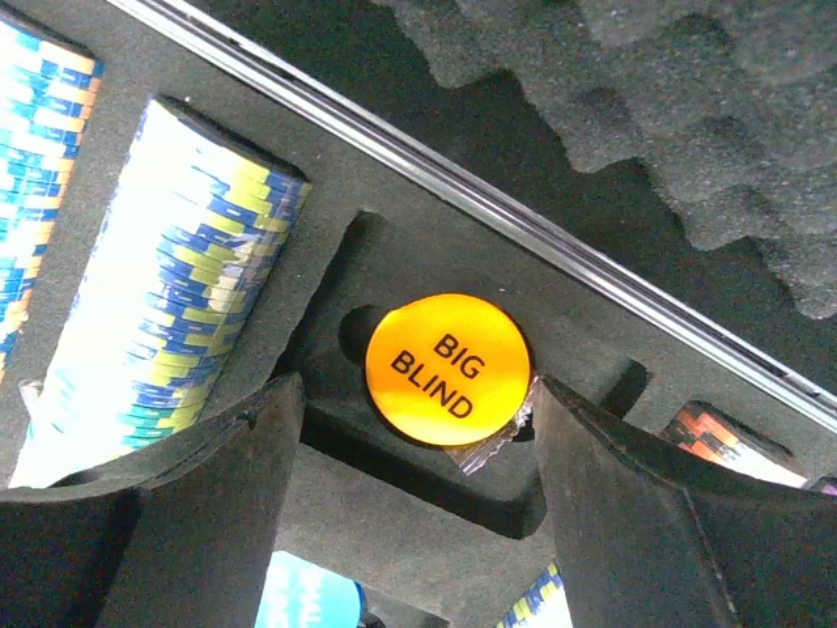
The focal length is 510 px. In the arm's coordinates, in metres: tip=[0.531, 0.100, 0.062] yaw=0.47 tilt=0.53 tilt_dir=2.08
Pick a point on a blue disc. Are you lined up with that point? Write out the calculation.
Blue disc: pixel (307, 595)
Spot straight below the gripper: (414, 386)
Gap right in the image ≈ -0.038 m
Gap up in the image ≈ -0.086 m
Image right, in the arm's axes = (cos(yaw), sin(yaw)) = (cos(0.47), sin(0.47)) = (0.892, 0.453)
Image up, in the arm's axes = (-sin(yaw), cos(yaw)) = (-0.453, 0.892)
Move = gap right × image right + gap up × image up = -0.038 × (0.892, 0.453) + (-0.086) × (-0.453, 0.892) = (0.005, -0.094) m
Goal = tip + move = (0.531, 0.100) + (0.005, -0.094) = (0.536, 0.006) m
Length of the move = √(0.005² + (-0.094)²) = 0.094 m
Lined up (within 0.02 m)? 0.094 ≥ 0.02, so no
